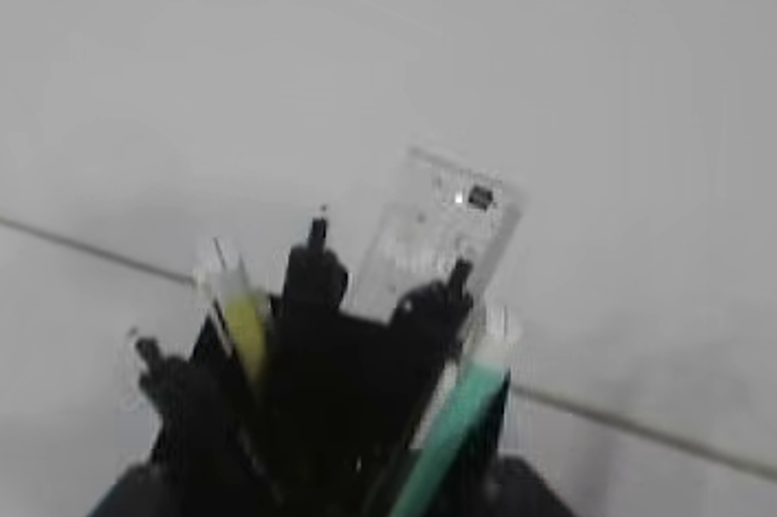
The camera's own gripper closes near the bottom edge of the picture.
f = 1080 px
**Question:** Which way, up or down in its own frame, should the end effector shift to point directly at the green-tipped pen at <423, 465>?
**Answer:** Down

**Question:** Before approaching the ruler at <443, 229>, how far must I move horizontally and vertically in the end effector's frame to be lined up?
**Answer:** 1.2 in to the right and 0.8 in down

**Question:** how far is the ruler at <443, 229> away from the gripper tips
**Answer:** About 5.2 in

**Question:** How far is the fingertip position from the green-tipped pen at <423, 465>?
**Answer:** About 5.7 in

